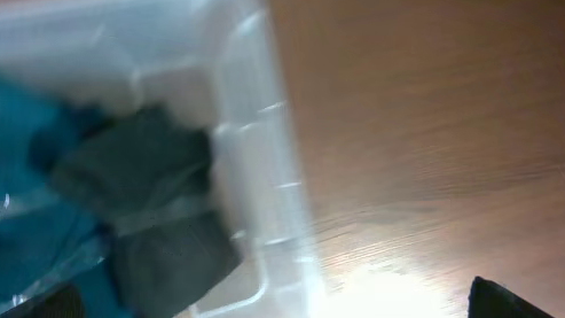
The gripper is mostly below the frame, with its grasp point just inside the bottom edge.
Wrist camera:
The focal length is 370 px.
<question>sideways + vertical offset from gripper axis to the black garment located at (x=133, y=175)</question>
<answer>9.3 centimetres to the left, 4.5 centimetres down.</answer>
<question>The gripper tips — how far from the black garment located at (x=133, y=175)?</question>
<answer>19.9 centimetres.</answer>
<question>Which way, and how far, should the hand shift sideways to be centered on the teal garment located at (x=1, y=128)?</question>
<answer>18.2 centimetres to the left.</answer>
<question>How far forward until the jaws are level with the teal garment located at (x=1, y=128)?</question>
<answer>17.1 centimetres.</answer>
